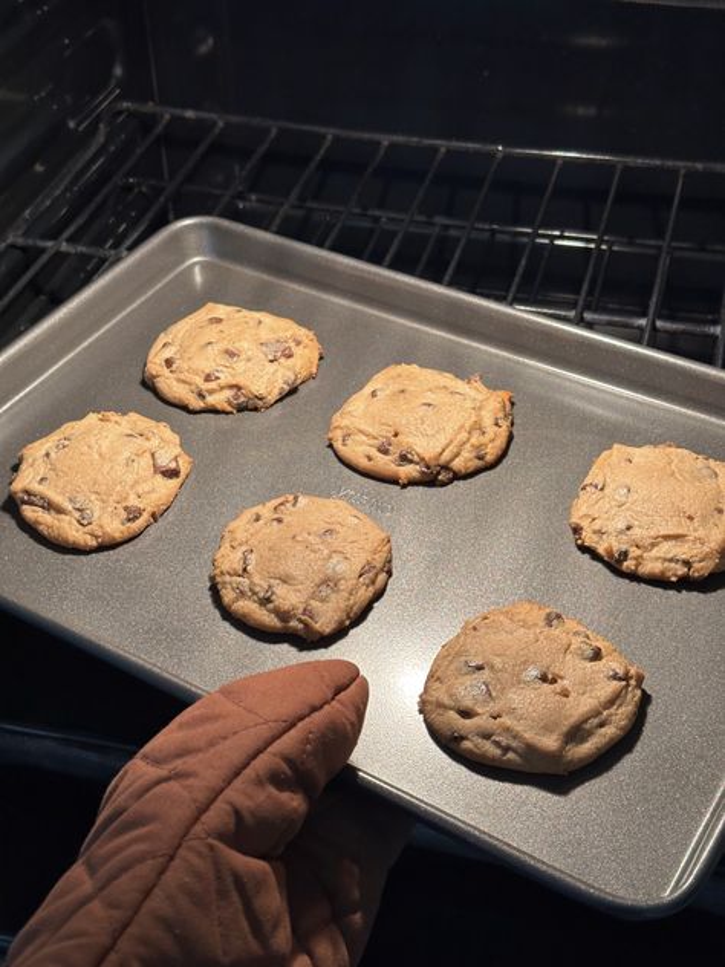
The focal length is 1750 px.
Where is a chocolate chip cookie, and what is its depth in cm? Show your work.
Location: (529, 690)
Edge pixels: (424, 687), (641, 695)
Span in pixels = √((641 - 424)² + (695 - 687)²) = 217 px
Actual span ≈ 9.1 cm
Distance from the camera = focal length · actual span / span in pixels = 1750 · 9.1 / 217 = 73.4 cm
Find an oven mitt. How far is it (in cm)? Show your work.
Location: (231, 840)
Edge pixels: (14, 966), (366, 703)
Span in pixels = √((366 - 14)² + (966 - 703)²) = 439 px
Actual span ≈ 16.0 cm
Distance from the camera = focal length · actual span / span in pixels = 1750 · 16.0 / 439 = 63.8 cm
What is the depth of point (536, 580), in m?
0.790
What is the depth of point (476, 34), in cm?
98.6
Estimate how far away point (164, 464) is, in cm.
84.5
